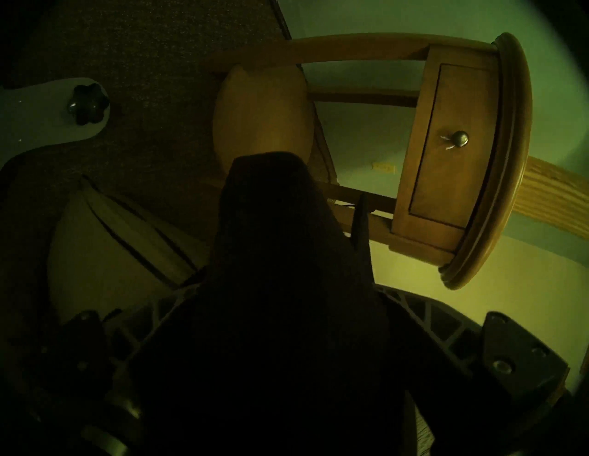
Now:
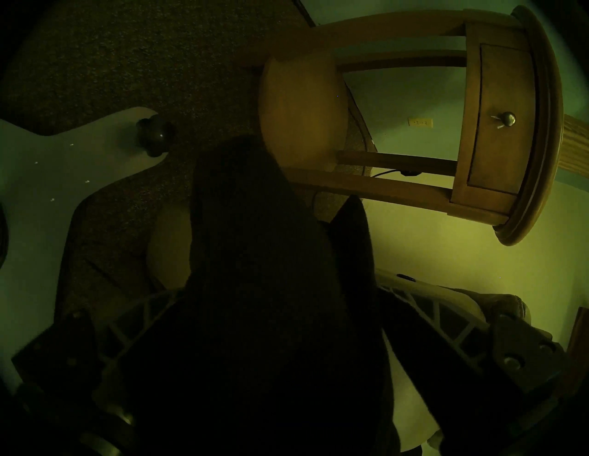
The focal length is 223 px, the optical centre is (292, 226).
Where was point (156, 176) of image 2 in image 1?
[90, 156]
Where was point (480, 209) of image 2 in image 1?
[422, 243]
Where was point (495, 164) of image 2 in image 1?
[441, 192]
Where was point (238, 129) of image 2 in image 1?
[193, 130]
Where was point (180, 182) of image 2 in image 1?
[114, 169]
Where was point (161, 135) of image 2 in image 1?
[94, 107]
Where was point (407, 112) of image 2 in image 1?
[372, 155]
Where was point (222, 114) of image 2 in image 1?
[178, 111]
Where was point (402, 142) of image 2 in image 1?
[364, 185]
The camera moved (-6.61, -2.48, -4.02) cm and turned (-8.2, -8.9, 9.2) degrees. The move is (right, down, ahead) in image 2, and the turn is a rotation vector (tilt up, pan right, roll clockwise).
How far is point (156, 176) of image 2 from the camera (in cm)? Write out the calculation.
In image 1: (90, 156)
Lens distortion: too large to triangulate
Estimated depth ≈ 44.6 cm
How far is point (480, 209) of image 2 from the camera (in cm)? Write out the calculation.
In image 1: (422, 243)
Lens distortion: too large to triangulate
Estimated depth ≈ 32.9 cm
